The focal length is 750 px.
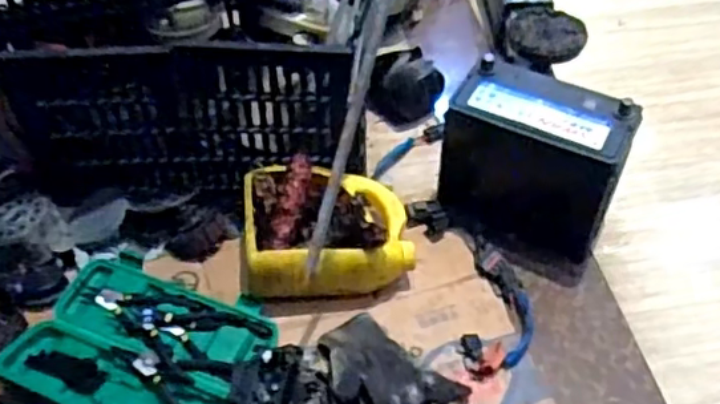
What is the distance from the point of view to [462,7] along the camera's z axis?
61.95 inches

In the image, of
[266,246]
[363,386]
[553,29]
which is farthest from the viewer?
[553,29]

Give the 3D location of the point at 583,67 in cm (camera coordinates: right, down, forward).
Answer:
(43.3, -26.1, 144.8)

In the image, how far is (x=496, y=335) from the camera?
970mm

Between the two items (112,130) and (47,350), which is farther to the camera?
(112,130)

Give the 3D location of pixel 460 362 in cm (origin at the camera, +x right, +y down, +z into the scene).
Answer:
(12.7, 20.3, 94.9)

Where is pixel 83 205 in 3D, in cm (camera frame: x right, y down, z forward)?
(-40.9, 0.5, 110.5)

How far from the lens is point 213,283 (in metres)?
1.04

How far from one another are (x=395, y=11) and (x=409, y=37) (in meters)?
0.06

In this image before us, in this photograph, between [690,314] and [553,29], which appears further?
[553,29]

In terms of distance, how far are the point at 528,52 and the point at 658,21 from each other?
409 mm

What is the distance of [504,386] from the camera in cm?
92.7

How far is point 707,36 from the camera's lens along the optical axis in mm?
1389

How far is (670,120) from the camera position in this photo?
48.77 inches

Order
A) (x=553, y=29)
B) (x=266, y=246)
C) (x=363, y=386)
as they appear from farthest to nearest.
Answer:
(x=553, y=29) > (x=266, y=246) > (x=363, y=386)

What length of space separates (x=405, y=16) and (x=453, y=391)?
2.701 ft

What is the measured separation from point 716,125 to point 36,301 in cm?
109.6

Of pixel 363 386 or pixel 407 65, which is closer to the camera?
pixel 363 386

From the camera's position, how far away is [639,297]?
103.7 centimetres

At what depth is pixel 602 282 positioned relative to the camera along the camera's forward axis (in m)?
1.05

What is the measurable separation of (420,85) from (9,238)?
2.222 ft

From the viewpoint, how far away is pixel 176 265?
105.9 cm

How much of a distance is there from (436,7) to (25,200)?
889 millimetres
